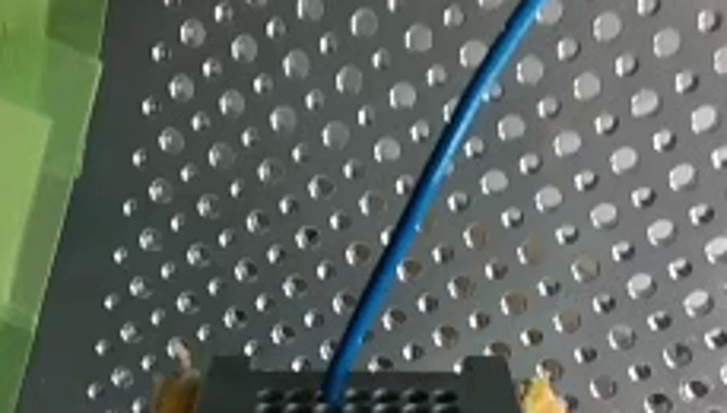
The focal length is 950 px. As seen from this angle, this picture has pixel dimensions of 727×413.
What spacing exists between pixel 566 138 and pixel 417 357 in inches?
3.87

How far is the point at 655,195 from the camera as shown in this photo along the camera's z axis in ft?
1.095

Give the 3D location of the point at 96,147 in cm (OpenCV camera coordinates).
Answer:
(-10.2, -2.2, 36.7)

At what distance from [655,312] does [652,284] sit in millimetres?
10

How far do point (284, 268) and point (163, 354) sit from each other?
64 millimetres

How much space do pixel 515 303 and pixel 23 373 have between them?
0.205m

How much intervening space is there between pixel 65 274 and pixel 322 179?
113mm

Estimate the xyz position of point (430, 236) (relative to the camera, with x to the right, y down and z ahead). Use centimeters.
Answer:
(2.4, 1.1, 35.1)

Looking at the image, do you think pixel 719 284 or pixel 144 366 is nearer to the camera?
pixel 719 284

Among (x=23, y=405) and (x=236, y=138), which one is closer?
(x=236, y=138)

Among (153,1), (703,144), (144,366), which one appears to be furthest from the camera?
(144,366)

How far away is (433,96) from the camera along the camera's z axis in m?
0.340

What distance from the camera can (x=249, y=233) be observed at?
0.363 m

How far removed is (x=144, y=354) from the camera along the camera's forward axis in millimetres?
381

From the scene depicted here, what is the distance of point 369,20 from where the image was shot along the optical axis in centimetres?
34.0

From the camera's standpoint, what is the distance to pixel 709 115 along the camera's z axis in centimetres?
32.7

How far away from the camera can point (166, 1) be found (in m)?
0.352

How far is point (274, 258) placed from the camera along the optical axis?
364mm

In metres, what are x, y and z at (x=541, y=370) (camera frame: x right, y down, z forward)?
(0.066, 0.061, 0.354)

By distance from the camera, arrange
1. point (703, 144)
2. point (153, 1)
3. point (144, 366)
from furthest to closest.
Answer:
point (144, 366)
point (153, 1)
point (703, 144)

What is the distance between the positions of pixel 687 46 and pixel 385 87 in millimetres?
101

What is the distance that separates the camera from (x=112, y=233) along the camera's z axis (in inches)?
14.67

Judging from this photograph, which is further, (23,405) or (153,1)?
(23,405)
